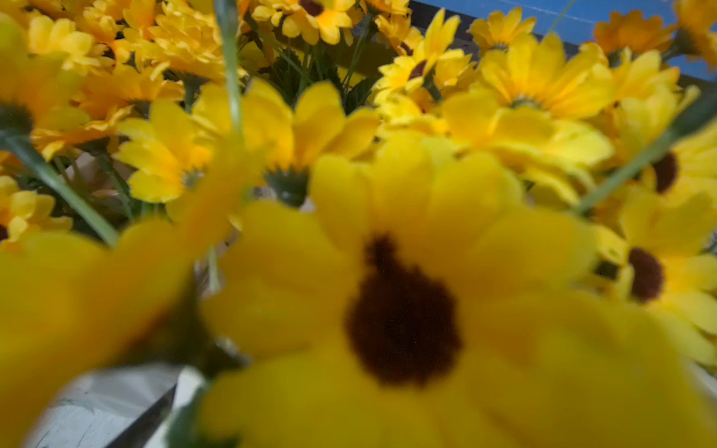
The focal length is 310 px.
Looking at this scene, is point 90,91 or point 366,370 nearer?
point 366,370

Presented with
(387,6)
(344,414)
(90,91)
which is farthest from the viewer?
(387,6)

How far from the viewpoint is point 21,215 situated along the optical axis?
0.309 feet

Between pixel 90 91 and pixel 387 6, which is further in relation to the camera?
pixel 387 6

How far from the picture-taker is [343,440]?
0.157ft

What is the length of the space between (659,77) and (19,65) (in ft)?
0.61

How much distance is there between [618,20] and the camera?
127mm

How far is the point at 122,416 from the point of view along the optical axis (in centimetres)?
17.0

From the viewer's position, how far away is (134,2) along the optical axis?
153 millimetres

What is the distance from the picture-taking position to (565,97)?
0.331 ft

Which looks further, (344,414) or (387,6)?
(387,6)

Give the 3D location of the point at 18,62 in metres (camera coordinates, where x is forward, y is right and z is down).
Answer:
(0.080, -0.089, -0.040)

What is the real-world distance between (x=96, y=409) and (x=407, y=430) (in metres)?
0.20

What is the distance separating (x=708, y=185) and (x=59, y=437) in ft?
0.95

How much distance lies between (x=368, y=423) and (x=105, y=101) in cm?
13.7

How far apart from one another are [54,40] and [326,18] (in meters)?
0.10

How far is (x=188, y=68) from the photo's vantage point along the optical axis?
11.7 cm

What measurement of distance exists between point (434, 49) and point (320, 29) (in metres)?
0.05

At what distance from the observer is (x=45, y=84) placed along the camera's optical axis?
0.281ft

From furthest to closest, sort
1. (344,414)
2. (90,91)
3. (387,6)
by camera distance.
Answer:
(387,6) > (90,91) > (344,414)

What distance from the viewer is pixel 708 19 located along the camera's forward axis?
11.1cm

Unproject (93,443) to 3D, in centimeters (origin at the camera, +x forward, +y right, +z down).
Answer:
(16.5, -13.7, 10.6)

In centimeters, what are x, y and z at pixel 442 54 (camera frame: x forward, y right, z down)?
(12.3, 3.4, -6.5)
